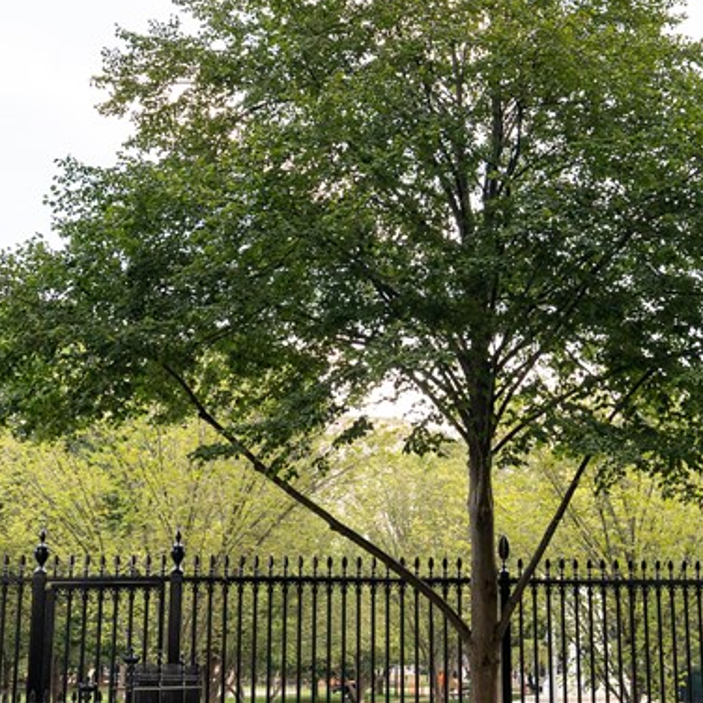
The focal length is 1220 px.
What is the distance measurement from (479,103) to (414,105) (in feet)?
2.22

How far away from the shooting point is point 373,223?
414 inches

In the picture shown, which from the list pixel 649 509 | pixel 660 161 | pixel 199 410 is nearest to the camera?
pixel 660 161

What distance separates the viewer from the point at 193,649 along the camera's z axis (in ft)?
40.5

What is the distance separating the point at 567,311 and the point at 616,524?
10729 millimetres

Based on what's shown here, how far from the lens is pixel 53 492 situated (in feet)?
81.8

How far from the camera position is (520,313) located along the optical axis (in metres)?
10.6

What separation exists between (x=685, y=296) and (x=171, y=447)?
1533 centimetres

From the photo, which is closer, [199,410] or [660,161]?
[660,161]

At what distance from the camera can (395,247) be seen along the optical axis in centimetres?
1052

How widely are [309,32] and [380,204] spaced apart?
1.72m

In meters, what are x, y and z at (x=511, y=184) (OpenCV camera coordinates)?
(1.37, -1.44, 10.41)

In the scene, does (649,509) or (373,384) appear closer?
(373,384)

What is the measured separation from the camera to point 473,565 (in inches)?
471

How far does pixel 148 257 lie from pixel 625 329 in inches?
165

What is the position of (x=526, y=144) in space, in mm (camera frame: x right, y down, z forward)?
(1641, -1943, 11364)

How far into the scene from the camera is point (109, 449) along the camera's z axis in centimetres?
2424

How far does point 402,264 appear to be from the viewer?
1044 cm

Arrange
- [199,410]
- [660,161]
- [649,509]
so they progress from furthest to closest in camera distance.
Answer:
1. [649,509]
2. [199,410]
3. [660,161]

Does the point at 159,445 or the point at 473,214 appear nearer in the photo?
the point at 473,214

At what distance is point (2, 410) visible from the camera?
1152cm

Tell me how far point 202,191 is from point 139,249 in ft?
2.86

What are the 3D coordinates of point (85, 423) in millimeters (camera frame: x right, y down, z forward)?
(-2529, 684, 11906)
